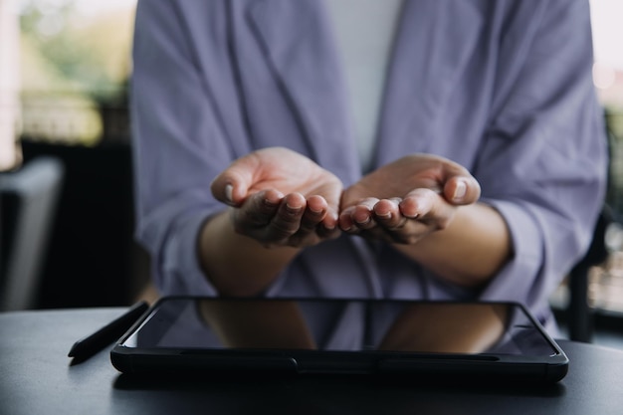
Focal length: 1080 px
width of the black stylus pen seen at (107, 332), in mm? Around 9 millimeters
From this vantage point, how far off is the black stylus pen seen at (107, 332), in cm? Around 59.3 centimeters
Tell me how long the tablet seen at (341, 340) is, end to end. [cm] Around 23.5 centimeters
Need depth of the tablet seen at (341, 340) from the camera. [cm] Around 59.4 centimeters
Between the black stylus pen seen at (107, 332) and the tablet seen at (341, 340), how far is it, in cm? Around 12.8 centimeters
